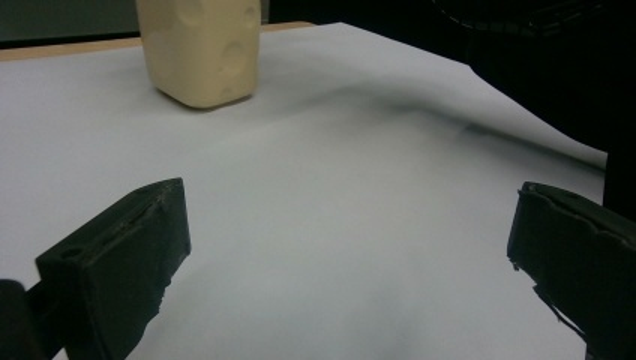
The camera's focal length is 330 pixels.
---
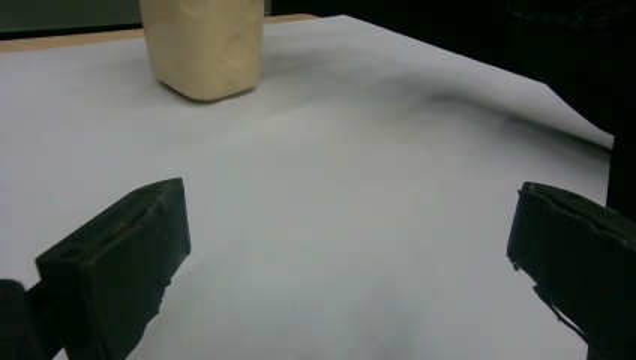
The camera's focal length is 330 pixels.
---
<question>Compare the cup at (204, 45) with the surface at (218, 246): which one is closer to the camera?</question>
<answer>The surface at (218, 246).</answer>
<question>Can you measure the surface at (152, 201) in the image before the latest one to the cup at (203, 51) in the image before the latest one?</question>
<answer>Around 221 millimeters.</answer>
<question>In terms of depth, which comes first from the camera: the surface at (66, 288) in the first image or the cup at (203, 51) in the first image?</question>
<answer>The surface at (66, 288) in the first image.</answer>
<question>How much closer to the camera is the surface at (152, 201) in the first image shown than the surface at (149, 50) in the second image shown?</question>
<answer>216 millimeters.</answer>
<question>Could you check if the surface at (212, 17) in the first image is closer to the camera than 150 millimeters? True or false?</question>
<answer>False.</answer>
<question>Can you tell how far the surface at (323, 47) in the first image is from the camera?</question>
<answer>Around 513 millimeters.</answer>
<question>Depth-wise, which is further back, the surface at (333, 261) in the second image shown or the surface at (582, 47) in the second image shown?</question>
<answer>The surface at (582, 47) in the second image shown.</answer>
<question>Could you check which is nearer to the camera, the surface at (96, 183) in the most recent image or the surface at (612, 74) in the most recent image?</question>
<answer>The surface at (96, 183) in the most recent image.</answer>
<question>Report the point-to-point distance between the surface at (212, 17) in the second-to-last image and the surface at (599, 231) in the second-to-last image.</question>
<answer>Around 267 millimeters.</answer>
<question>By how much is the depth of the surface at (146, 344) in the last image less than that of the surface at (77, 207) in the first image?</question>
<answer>53 millimeters.</answer>
